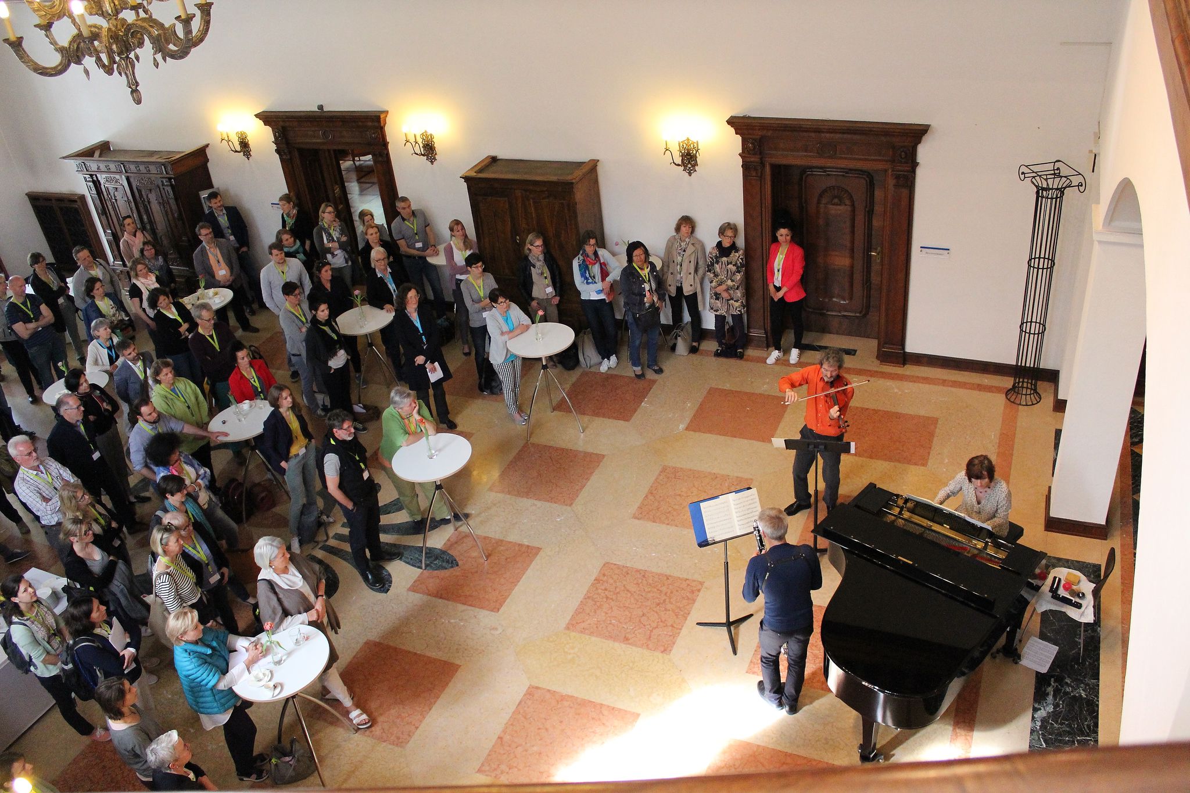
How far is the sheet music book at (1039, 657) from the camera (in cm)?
590.2
